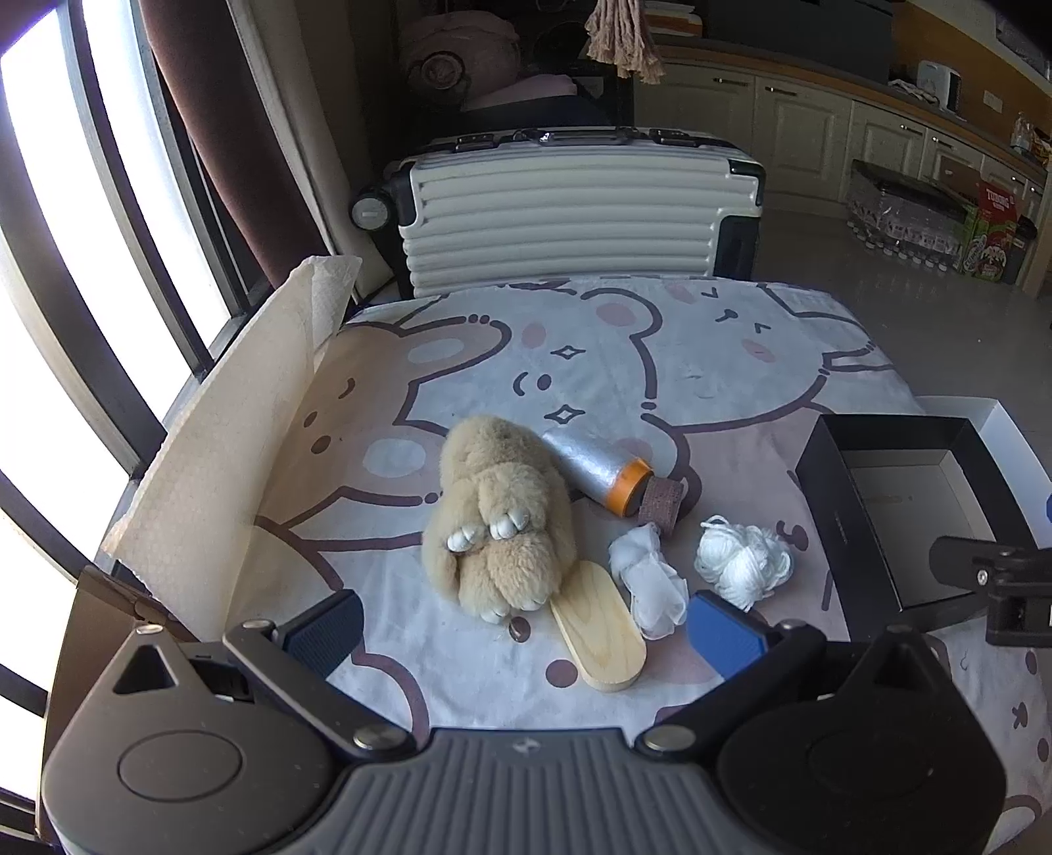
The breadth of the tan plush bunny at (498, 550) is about 10cm.
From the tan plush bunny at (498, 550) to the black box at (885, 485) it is 36cm.
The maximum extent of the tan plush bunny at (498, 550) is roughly 14cm.
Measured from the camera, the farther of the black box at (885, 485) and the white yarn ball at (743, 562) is the black box.
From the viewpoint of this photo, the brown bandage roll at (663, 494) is 35cm away.
